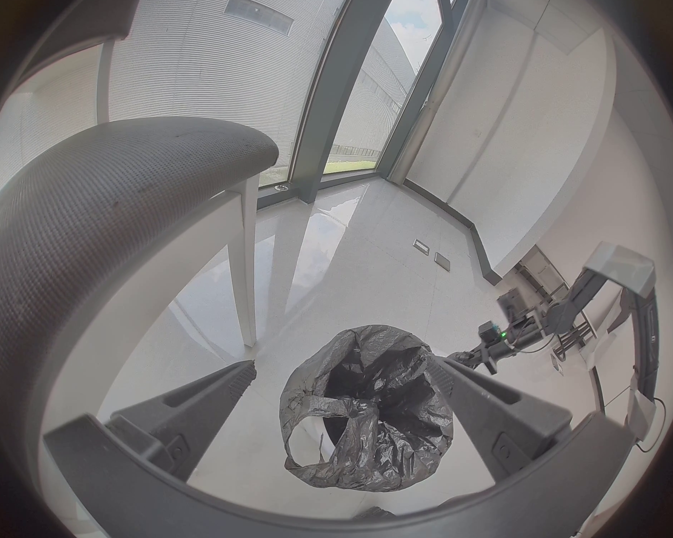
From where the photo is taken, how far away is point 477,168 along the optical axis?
1.70 metres

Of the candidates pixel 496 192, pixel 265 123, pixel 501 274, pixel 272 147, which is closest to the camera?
pixel 272 147

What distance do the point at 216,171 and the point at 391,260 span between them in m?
0.87

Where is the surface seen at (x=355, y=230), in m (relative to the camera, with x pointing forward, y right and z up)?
(0.961, 0.102, 0.202)

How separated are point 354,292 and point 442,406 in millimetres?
466

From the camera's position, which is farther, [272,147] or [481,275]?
[481,275]

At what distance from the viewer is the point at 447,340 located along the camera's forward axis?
64.6 cm

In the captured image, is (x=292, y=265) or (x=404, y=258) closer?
(x=292, y=265)

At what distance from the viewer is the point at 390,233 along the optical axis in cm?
108.7

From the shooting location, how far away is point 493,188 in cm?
169.0

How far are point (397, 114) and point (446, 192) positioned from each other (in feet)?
3.65

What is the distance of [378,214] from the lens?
1228mm

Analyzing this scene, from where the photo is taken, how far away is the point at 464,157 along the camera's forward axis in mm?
1719

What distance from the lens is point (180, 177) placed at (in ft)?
0.20

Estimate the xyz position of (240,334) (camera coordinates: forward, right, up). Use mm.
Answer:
(421, -245, -166)

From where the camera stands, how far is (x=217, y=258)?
55.0 centimetres

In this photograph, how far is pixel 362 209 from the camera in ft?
3.88

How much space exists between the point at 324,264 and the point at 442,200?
218.7 cm

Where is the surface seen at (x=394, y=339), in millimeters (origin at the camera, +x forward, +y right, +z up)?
(285, 96, -117)

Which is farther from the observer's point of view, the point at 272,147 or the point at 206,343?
the point at 206,343

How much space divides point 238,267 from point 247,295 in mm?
62

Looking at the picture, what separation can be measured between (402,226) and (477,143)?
66.15 inches

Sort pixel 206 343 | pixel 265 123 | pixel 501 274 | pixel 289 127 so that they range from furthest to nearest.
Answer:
pixel 501 274
pixel 289 127
pixel 265 123
pixel 206 343
